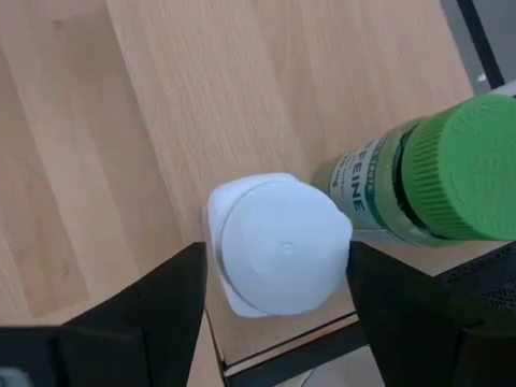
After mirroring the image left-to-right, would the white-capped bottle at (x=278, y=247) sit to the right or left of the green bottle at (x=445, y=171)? Right
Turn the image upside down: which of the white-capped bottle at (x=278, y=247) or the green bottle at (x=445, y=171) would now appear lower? The green bottle
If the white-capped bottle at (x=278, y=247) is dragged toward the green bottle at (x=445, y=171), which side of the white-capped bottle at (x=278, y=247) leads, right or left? Right
